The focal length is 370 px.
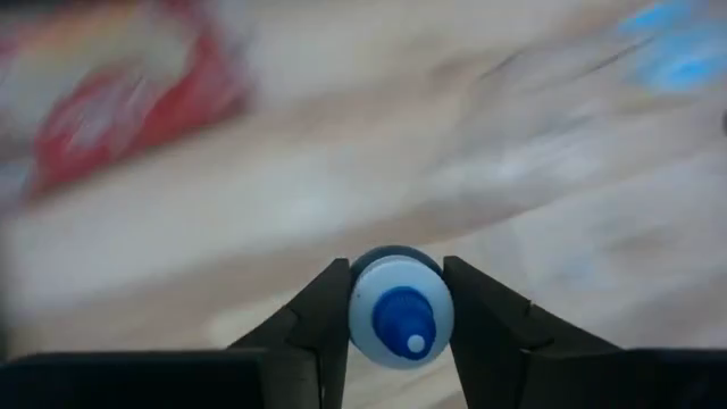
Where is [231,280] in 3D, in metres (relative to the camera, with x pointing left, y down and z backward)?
(0.087, 0.046, -0.237)

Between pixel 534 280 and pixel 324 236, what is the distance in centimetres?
16.1

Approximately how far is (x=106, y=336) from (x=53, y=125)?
0.132m

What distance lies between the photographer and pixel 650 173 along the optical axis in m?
0.315

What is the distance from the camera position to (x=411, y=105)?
286 mm

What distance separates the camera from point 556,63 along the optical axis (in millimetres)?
320

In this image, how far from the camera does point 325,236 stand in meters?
0.254

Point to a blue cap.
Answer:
(398, 309)

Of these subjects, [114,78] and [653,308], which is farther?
[653,308]

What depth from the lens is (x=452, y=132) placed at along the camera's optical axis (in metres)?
0.288

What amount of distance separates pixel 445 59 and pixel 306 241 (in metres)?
0.186

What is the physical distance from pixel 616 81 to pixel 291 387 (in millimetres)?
393

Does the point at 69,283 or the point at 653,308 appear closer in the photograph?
the point at 69,283

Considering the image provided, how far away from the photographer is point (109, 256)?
0.227m

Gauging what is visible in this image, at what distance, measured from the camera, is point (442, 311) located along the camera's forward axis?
8.7 cm

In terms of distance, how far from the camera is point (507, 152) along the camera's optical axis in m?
0.293

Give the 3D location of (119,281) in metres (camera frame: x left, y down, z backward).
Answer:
(0.152, 0.045, -0.225)

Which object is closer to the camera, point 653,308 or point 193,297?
point 193,297
